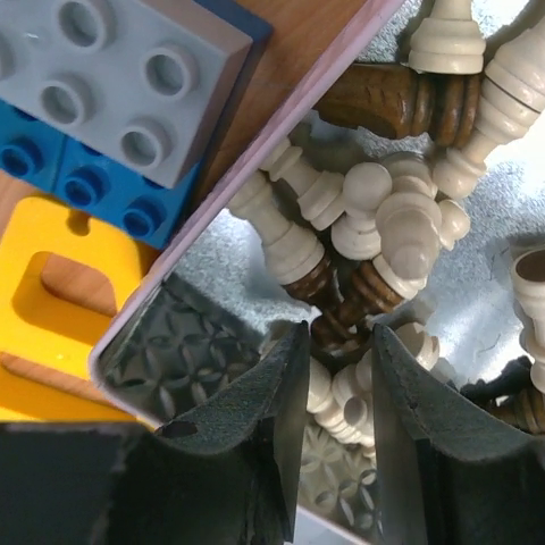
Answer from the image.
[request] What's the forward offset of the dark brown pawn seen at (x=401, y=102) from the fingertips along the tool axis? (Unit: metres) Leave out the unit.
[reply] 0.016
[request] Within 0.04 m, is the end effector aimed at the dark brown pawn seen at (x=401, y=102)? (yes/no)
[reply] No
